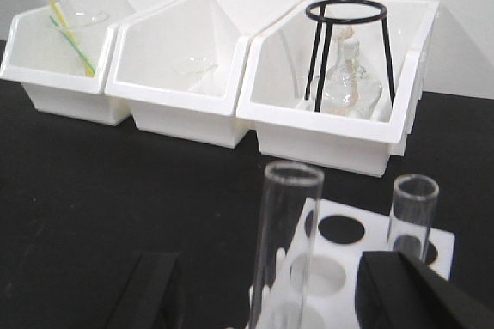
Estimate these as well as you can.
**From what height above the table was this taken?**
~24.4 centimeters.

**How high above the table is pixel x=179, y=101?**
~5.9 centimeters.

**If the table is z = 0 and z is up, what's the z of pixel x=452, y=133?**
~0.0 centimeters.

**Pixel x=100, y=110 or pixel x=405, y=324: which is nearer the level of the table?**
Pixel x=100, y=110.

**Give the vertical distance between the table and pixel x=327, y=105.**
~4.0 centimeters.

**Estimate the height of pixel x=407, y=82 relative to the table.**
~9.4 centimeters.

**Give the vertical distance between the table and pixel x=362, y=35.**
~9.4 centimeters.

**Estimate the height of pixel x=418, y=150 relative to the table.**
~0.0 centimeters.

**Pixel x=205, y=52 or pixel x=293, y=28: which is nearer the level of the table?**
Pixel x=205, y=52.

